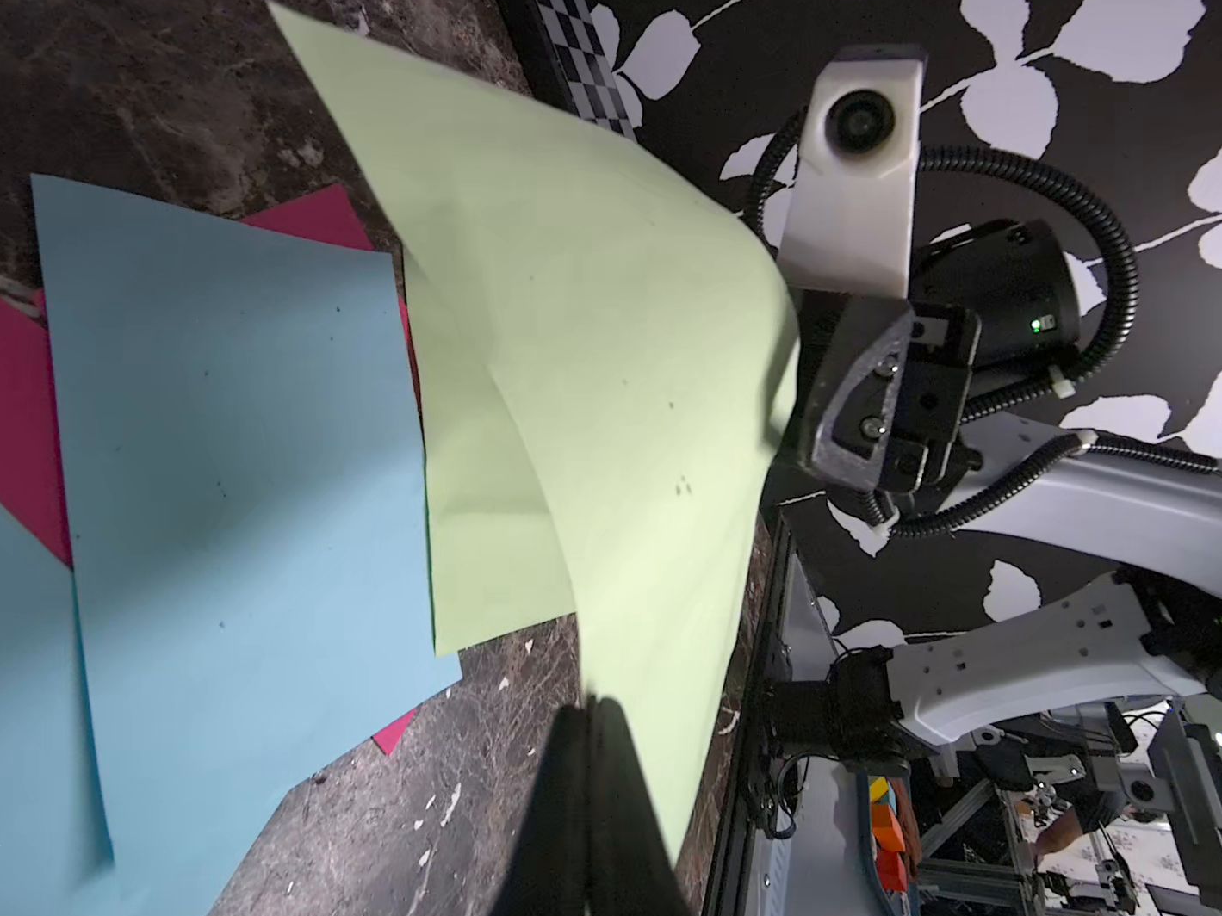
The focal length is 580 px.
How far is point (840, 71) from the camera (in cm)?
18.2
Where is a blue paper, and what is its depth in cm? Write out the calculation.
Location: (238, 417)
Edge pixels: (71, 540), (424, 500)
Span in pixels = sqrt((424 - 71)^2 + (540 - 500)^2) = 355 px
True span ≈ 13.9 cm
Depth = focal length * true span / span in pixels = 580 * 13.9 / 355 = 22.7 cm
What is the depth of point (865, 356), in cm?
18.7
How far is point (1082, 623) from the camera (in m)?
0.392
